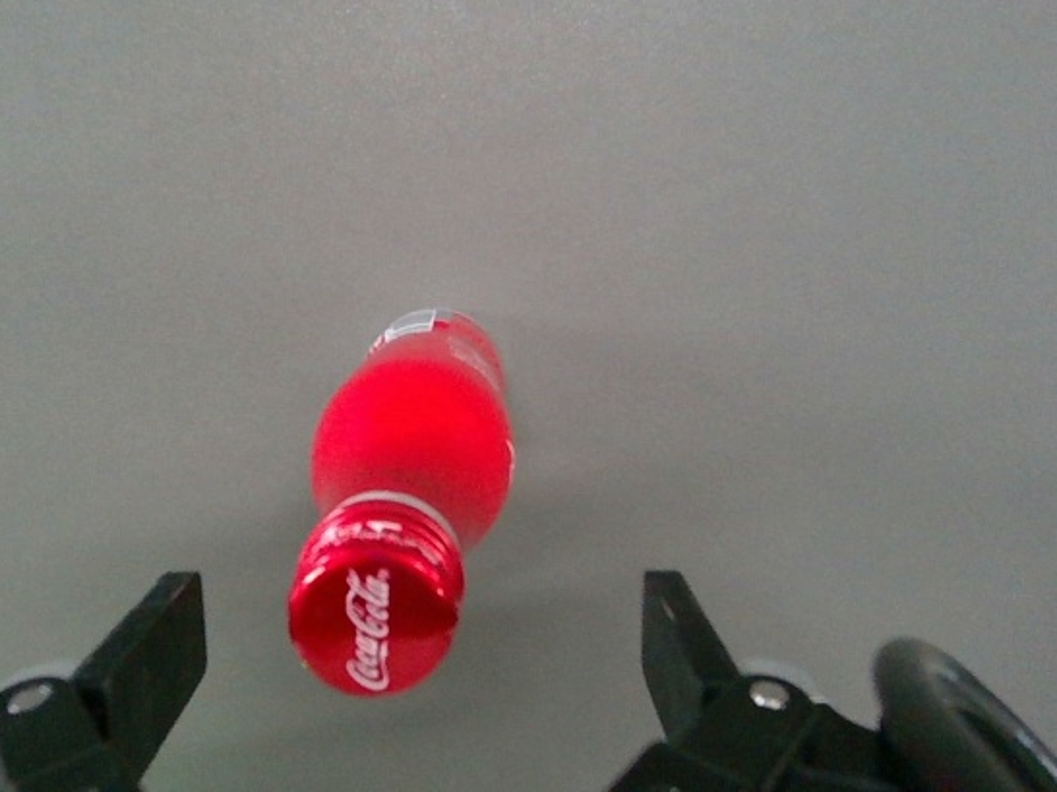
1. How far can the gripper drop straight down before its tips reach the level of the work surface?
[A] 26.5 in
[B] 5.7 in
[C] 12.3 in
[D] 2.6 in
B
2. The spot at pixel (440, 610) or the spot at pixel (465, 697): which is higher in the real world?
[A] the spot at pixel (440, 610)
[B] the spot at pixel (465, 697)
A
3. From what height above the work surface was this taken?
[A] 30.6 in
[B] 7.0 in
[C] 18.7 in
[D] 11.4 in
D
